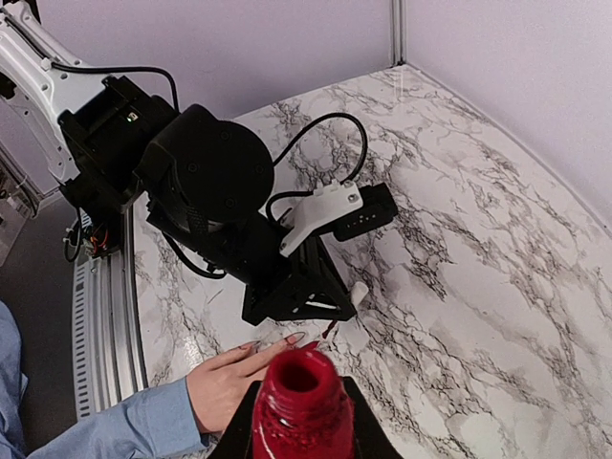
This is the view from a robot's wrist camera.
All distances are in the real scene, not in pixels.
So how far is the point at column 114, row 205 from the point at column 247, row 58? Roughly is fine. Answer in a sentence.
They're about 23 inches apart.
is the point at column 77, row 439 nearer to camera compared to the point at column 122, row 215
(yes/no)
Yes.
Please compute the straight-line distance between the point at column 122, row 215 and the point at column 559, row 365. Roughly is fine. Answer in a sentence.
I get 28 inches.
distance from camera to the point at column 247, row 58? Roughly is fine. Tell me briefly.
27 inches.
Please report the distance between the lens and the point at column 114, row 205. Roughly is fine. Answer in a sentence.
I'd say 9 inches.
